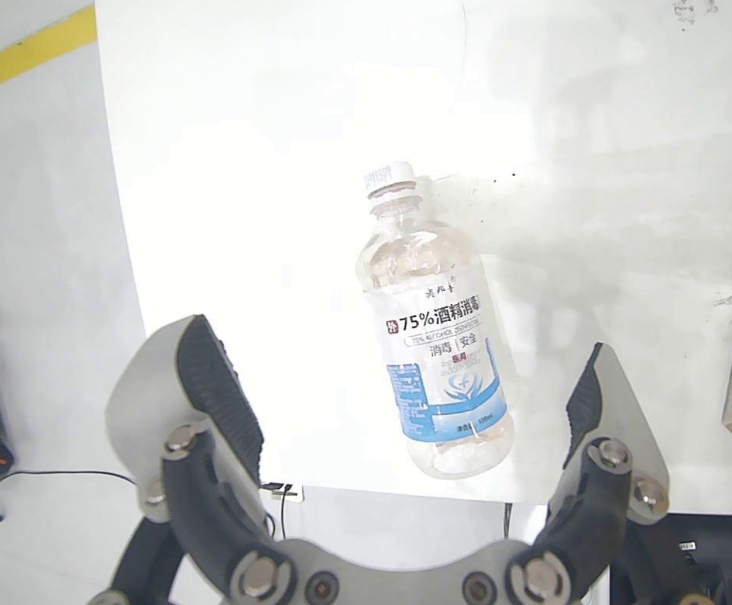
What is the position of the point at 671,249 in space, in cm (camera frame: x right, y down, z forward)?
(18.1, -3.3, 20.1)

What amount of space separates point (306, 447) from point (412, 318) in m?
0.174

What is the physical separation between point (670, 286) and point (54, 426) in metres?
1.772

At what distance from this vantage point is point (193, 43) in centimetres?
27.6

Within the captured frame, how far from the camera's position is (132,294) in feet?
3.691

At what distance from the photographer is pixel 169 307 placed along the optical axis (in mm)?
319

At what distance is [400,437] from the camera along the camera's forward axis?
0.272 metres

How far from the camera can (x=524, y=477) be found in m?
0.248

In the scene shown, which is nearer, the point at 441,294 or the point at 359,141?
the point at 441,294

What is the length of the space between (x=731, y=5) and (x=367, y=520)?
45.85 inches

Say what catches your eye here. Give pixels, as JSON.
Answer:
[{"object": "clear plastic bottle", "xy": [431, 319]}]

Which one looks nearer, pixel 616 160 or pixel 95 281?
pixel 616 160

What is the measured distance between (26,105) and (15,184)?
245 mm

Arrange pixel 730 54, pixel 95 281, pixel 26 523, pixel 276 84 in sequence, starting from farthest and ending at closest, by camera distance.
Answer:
1. pixel 26 523
2. pixel 95 281
3. pixel 276 84
4. pixel 730 54

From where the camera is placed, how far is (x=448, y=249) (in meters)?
0.191

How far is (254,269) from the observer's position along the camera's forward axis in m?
0.288

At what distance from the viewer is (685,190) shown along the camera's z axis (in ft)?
0.637

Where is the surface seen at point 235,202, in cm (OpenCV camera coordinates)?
(-9.5, -7.3, 28.4)
